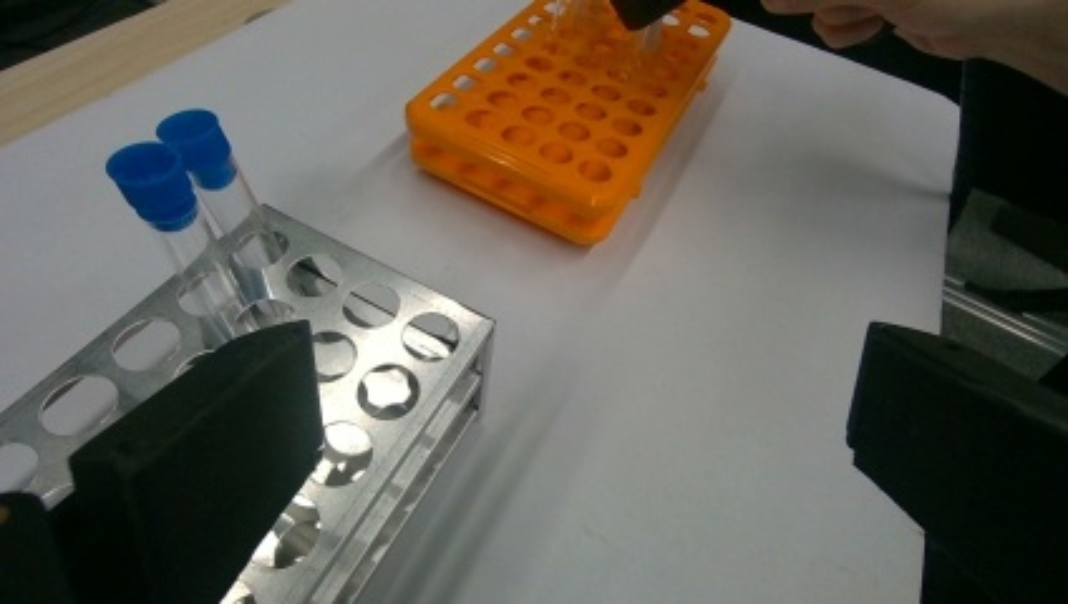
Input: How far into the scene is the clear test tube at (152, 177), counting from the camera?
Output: 5.4 inches
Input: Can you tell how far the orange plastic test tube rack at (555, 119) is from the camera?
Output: 11.7 inches
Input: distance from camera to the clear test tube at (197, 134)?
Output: 6.0 inches
